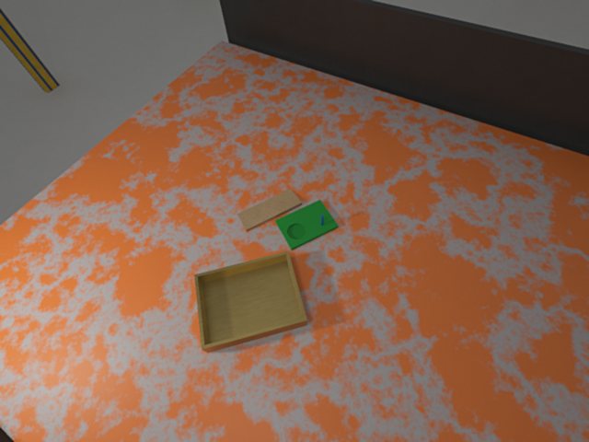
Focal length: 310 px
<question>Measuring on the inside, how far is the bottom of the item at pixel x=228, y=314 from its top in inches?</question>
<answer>approx. 1.2 inches</answer>
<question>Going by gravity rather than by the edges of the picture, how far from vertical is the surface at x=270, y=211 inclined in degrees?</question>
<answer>approx. 80°</answer>
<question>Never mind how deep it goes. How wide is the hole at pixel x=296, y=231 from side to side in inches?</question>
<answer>approx. 1.5 inches</answer>
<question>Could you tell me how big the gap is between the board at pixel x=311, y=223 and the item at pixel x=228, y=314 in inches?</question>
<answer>approx. 0.7 inches</answer>
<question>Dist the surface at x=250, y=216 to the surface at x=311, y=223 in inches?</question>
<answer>approx. 5.1 inches</answer>
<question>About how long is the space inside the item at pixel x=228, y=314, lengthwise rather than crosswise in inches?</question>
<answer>approx. 6.5 inches</answer>
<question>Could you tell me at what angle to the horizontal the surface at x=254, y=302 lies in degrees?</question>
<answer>approx. 0°</answer>
